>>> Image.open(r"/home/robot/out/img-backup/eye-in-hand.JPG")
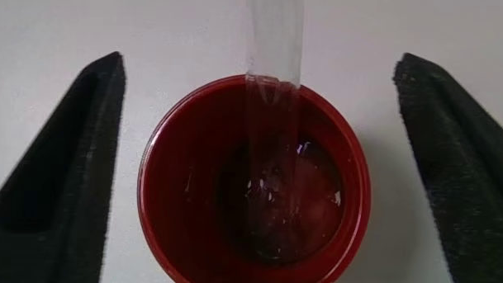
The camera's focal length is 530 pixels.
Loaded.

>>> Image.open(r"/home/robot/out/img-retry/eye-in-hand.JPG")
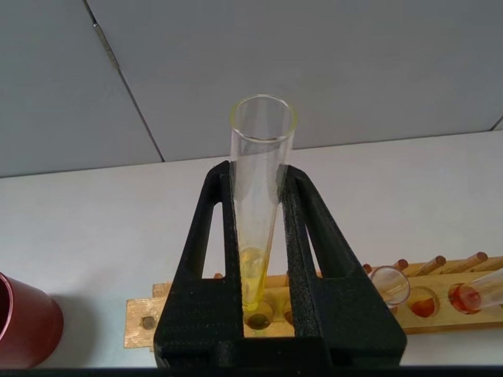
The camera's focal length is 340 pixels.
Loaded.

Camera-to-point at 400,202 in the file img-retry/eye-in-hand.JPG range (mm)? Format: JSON {"value_mm": 390}
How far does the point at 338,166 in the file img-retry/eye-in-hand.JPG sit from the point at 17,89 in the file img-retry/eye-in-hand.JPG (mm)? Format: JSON {"value_mm": 349}
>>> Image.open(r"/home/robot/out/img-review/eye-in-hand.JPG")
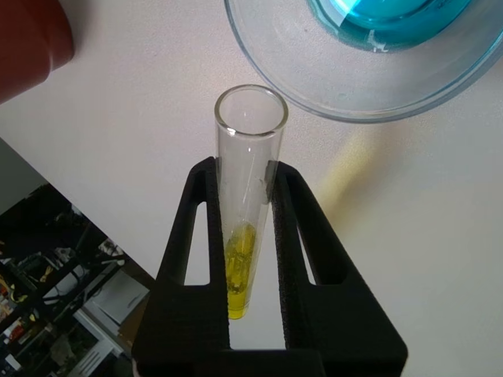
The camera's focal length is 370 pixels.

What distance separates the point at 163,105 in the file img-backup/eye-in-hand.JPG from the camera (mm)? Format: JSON {"value_mm": 296}
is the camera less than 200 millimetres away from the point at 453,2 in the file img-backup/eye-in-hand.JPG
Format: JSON {"value": false}
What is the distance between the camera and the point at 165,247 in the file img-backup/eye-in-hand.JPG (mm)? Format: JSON {"value_mm": 194}
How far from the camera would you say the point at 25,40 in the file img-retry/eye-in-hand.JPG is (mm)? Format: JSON {"value_mm": 256}
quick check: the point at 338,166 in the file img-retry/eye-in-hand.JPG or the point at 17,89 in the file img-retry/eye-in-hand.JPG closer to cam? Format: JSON {"value": "point at 17,89 in the file img-retry/eye-in-hand.JPG"}
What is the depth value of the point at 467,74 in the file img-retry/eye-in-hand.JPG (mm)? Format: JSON {"value_mm": 341}
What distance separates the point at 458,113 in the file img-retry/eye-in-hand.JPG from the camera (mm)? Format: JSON {"value_mm": 395}
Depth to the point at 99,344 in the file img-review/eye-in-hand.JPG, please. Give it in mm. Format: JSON {"value_mm": 2630}
